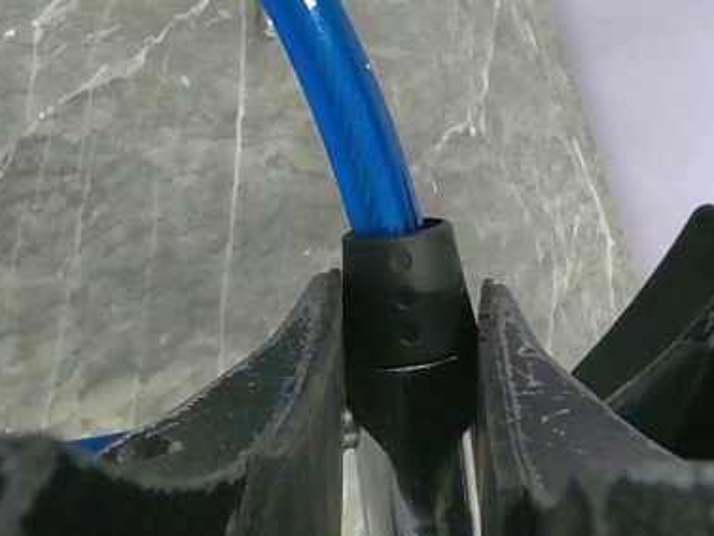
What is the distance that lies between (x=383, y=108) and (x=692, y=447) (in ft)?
0.386

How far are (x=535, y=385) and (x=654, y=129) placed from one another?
28.33 inches

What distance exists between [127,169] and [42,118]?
0.042m

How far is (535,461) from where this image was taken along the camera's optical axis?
0.072 metres

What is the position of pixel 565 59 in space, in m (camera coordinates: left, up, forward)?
(-0.193, 0.192, 0.727)

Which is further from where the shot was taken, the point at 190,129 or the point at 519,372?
the point at 190,129

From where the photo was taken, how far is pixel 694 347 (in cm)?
17.8

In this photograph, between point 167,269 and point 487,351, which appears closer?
point 487,351

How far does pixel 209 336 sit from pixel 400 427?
263 millimetres

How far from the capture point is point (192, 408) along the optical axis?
0.301ft

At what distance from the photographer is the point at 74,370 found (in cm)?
34.4

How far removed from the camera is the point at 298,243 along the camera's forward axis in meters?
0.444

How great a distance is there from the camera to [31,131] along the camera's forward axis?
13.96 inches

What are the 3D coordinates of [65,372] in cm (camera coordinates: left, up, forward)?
(11.3, -4.0, 34.2)

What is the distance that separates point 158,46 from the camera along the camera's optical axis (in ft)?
1.343

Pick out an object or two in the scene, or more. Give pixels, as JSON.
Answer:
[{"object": "blue cable", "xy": [302, 27]}]

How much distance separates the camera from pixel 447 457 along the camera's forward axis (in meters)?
0.140
